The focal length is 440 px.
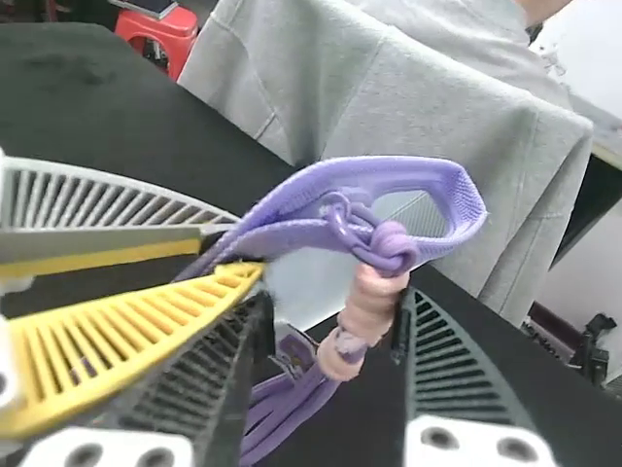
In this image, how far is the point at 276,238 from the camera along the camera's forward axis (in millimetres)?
140

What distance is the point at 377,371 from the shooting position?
1.172 ft

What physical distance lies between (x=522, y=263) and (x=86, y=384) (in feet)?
1.824

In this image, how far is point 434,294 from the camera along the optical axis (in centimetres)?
45.4

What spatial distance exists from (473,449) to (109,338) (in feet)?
0.255

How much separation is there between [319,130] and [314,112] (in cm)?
2.7

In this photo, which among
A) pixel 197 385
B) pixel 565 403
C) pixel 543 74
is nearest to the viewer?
pixel 197 385

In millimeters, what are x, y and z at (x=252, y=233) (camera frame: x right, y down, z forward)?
(-17, 1, 139)

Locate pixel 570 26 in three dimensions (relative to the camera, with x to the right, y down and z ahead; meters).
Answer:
(0.926, -0.709, 1.545)

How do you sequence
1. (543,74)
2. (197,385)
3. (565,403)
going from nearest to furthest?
(197,385) → (565,403) → (543,74)

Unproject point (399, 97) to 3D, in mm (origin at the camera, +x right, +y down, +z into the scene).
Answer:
(116, -161, 542)

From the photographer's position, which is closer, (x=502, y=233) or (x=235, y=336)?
(x=235, y=336)

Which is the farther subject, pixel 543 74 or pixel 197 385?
pixel 543 74

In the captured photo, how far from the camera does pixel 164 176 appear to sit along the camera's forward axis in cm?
45.0

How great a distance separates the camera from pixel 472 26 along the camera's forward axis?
56.5cm

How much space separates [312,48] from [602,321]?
5.347 feet

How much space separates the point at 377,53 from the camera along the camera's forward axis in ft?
1.759

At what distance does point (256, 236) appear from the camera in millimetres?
139

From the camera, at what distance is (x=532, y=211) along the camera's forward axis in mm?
538

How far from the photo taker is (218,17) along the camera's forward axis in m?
0.625

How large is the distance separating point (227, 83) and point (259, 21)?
0.336ft

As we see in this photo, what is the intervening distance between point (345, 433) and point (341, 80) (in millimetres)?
428

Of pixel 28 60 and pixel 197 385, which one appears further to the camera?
pixel 28 60
